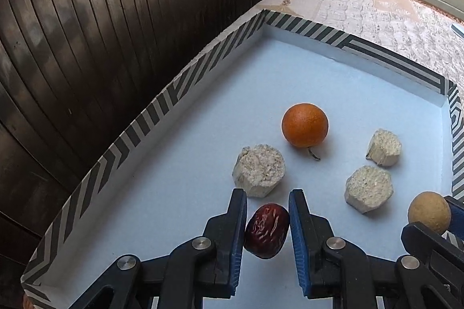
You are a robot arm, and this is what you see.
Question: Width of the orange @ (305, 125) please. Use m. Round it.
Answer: 0.03 m or so.

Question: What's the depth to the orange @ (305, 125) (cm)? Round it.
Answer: Looks like 16 cm.

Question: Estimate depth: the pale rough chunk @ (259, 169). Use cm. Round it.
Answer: Maybe 15 cm.

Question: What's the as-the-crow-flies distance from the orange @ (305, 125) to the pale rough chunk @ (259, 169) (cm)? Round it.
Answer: My estimate is 4 cm.

